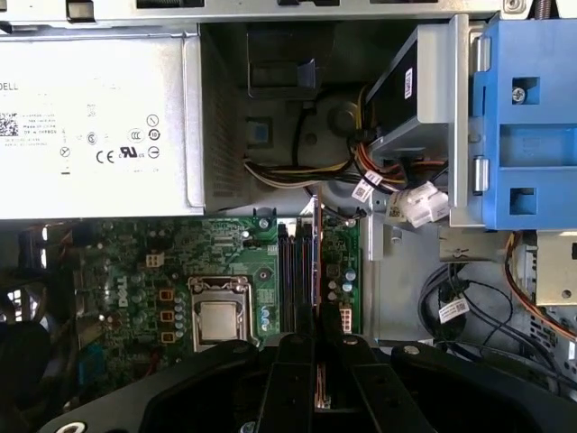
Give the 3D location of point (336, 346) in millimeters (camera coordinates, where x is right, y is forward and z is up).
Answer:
(16, 117, -42)

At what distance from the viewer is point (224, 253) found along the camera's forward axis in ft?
0.99

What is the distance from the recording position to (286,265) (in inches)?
11.62

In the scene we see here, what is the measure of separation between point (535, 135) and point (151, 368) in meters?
0.32

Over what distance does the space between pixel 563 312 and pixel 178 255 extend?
30.8cm

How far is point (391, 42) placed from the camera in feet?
0.58

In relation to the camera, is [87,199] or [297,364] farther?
[87,199]

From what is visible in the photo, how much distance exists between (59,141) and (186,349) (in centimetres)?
21.2

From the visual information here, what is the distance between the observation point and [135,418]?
0.249 ft

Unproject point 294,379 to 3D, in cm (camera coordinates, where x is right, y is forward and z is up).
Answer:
(0.1, 9.1, -4.1)

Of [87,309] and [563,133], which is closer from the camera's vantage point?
[563,133]

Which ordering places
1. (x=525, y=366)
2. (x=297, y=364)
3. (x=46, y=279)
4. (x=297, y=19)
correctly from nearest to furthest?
(x=297, y=364) → (x=297, y=19) → (x=46, y=279) → (x=525, y=366)

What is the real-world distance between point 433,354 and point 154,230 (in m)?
0.25

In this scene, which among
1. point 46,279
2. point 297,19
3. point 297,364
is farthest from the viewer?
point 46,279

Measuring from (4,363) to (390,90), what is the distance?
260mm

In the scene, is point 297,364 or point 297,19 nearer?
point 297,364

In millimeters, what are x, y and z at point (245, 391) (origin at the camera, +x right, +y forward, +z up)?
(-13, 106, -51)

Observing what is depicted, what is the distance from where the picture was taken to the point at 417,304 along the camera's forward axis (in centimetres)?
31.3

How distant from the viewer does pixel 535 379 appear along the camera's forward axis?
0.910 ft

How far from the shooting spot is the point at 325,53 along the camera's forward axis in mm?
152

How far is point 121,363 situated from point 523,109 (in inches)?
13.35

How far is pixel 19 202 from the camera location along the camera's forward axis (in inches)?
6.16

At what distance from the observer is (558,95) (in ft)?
0.45
